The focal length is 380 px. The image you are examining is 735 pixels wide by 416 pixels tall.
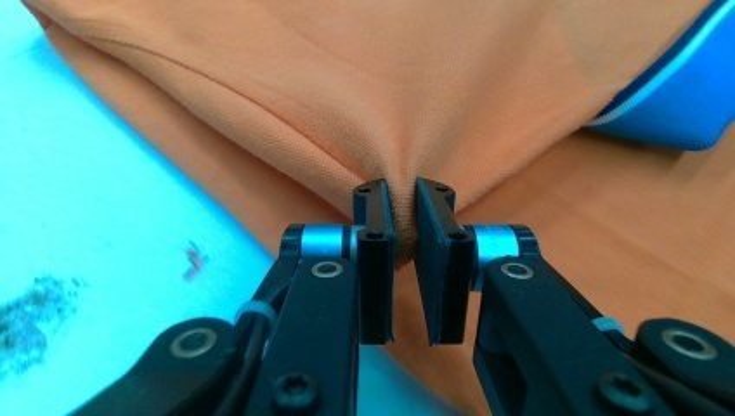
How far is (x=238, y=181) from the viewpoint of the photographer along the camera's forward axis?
0.428 feet

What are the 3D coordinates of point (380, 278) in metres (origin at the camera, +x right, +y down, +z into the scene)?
(0.003, 0.015, 0.081)

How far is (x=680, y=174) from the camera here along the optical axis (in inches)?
5.88

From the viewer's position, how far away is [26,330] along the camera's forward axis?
0.382 ft

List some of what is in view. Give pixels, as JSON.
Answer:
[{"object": "blue collar", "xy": [673, 99]}, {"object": "orange shirt", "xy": [364, 78]}]

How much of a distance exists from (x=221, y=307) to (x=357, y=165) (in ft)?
0.210

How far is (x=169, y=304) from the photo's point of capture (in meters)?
0.122

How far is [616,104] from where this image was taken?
0.142 meters

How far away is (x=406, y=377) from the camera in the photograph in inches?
4.06

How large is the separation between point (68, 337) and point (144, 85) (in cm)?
10.3

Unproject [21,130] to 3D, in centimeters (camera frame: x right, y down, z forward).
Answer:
(-14.4, -3.2, 15.6)

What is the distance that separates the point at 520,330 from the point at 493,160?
3.18 inches

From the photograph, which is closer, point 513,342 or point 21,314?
point 513,342

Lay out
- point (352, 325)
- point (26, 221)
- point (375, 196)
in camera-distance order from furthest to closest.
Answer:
point (26, 221)
point (375, 196)
point (352, 325)

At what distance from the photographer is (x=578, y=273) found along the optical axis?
118 mm

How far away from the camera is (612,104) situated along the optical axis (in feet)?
0.468

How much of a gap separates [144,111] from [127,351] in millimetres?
96

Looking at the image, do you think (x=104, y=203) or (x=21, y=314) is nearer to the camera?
(x=21, y=314)
